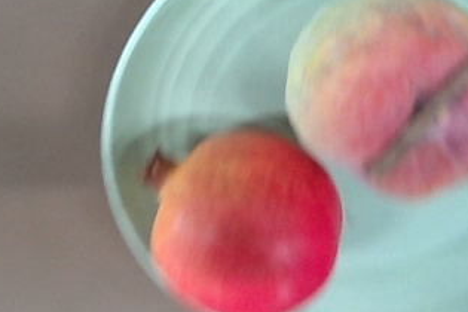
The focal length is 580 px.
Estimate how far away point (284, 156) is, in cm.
22.4
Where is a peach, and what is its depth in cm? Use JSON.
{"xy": [401, 97], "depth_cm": 18.1}
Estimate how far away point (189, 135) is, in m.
0.26
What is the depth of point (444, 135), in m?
0.19
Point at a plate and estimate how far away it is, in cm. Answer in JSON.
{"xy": [437, 272], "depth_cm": 29.3}
